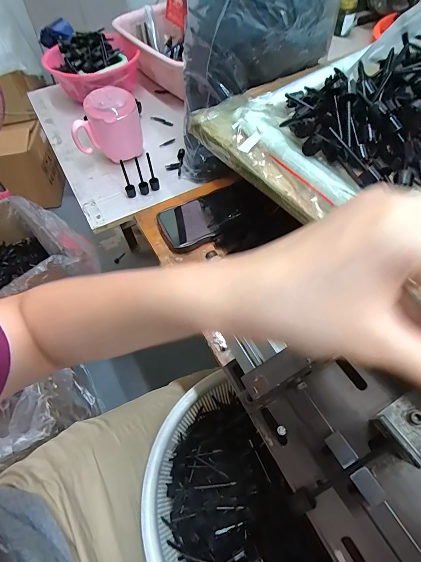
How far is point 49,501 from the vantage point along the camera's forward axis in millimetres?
365

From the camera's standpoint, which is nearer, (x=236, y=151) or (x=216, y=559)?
(x=236, y=151)

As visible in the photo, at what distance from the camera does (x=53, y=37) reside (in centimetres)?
68.5

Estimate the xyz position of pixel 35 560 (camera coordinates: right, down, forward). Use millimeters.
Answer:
(-154, 246, 273)

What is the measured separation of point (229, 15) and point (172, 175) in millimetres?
225

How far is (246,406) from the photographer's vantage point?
10.94 inches

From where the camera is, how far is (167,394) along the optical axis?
0.564 meters

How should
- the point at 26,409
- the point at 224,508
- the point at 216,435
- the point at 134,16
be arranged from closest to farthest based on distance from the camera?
the point at 224,508
the point at 216,435
the point at 26,409
the point at 134,16

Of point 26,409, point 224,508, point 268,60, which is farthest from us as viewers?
point 26,409

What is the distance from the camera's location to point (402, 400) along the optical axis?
25.4 cm

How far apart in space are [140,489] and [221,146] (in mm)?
451

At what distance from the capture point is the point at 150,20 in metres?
0.663

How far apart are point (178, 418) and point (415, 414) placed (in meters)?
0.330

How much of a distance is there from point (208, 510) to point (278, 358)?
315mm

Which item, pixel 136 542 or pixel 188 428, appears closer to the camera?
pixel 136 542

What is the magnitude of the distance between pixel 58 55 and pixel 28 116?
2.556ft

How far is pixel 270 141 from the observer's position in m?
0.303

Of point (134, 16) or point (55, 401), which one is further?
point (134, 16)

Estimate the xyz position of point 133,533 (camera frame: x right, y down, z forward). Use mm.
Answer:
(-97, 319, 392)

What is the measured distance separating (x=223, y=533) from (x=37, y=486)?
0.238 meters

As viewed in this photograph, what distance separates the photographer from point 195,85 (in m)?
0.431

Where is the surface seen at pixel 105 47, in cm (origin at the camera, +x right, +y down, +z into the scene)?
(-20.2, -45.2, 60.0)

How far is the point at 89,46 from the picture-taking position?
0.582m
